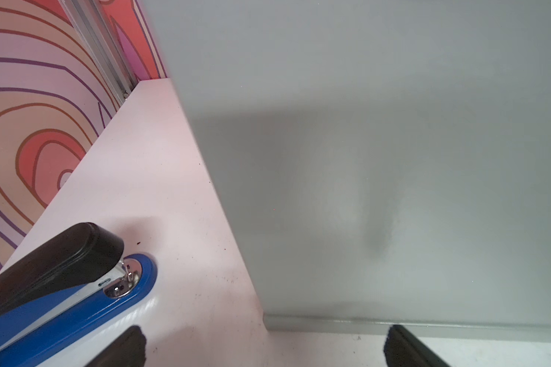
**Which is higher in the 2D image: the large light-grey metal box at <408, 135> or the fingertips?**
The large light-grey metal box at <408, 135> is higher in the 2D image.

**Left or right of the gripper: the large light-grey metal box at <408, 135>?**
To center on the large light-grey metal box at <408, 135>, the arm must translate right.

